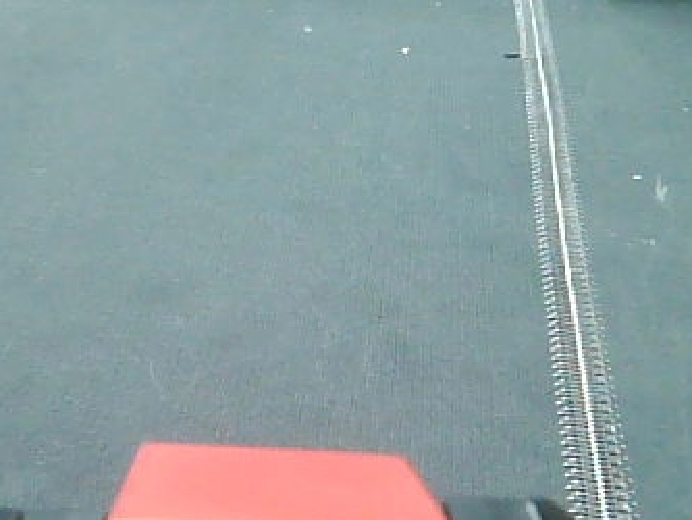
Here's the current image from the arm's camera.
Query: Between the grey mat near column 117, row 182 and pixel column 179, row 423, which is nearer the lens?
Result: pixel column 179, row 423
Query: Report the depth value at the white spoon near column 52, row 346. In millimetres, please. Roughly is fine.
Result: I can't spot any white spoon.
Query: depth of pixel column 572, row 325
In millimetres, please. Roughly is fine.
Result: 562 mm
